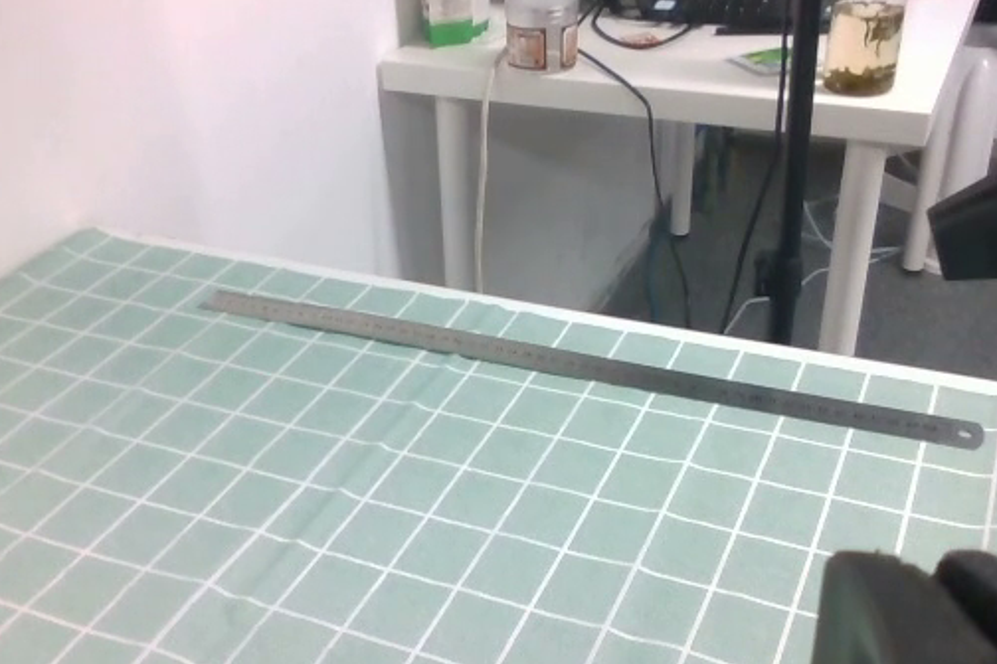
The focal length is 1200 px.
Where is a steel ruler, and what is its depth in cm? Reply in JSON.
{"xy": [600, 362], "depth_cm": 78.0}
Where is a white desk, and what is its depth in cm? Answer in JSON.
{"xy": [679, 85], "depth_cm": 128.7}
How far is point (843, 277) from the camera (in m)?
1.357
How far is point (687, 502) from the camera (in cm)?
65.5
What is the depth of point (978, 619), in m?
0.097
